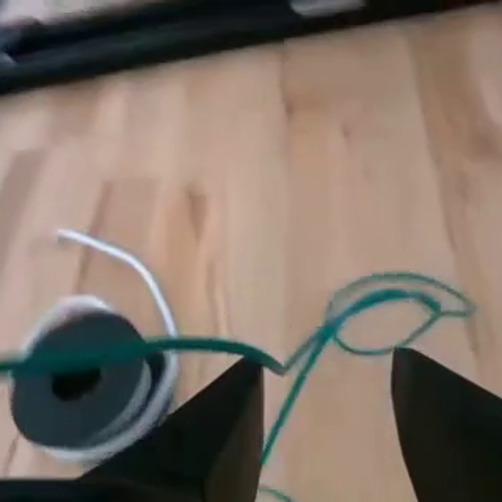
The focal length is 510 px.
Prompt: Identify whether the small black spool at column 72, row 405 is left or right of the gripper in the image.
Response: left

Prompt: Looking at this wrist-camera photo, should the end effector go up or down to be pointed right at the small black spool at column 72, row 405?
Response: down

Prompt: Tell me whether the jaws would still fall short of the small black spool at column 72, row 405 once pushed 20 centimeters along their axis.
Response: no

